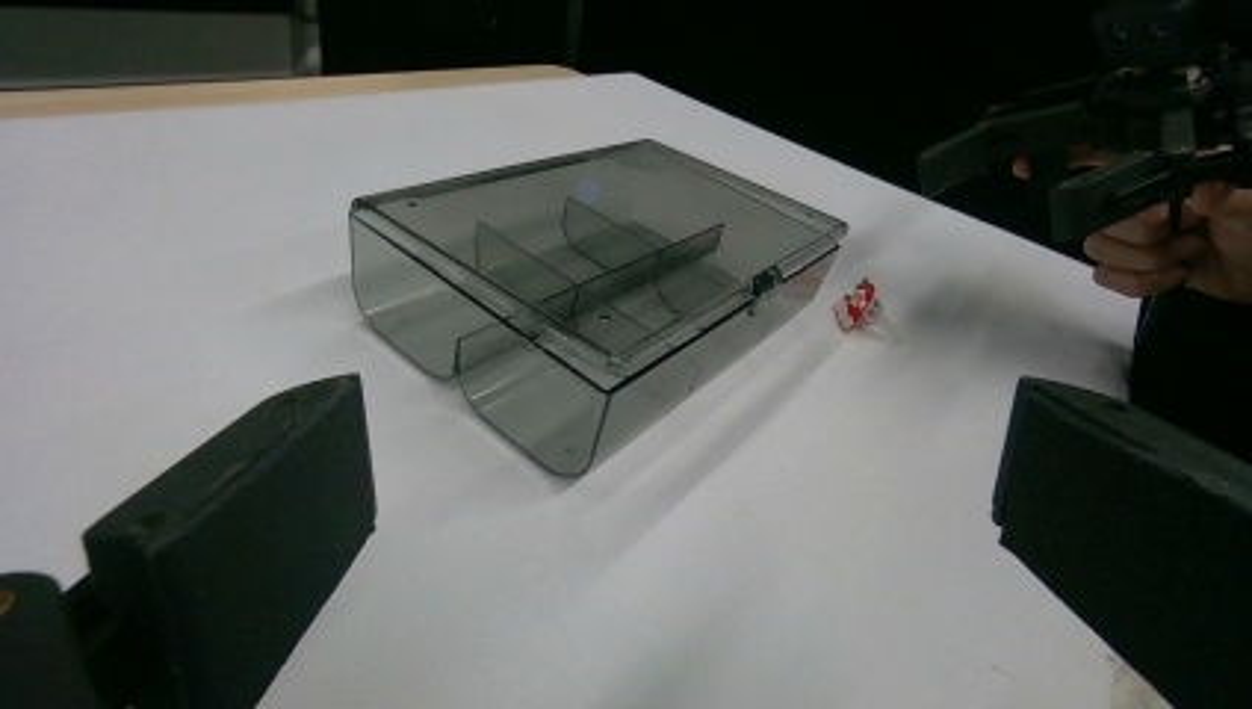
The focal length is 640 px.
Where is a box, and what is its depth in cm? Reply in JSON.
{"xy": [571, 279], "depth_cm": 22.3}
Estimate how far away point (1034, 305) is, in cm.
42.2
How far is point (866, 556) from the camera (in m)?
0.21
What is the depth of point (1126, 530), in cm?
6.6
